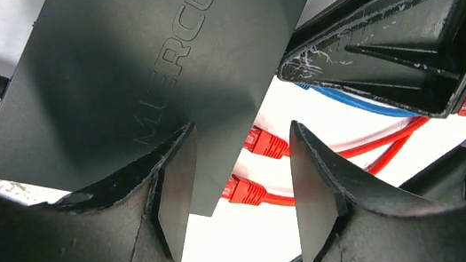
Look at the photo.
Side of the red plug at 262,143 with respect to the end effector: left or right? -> right
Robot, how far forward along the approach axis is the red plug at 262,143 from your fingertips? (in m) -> 0.014
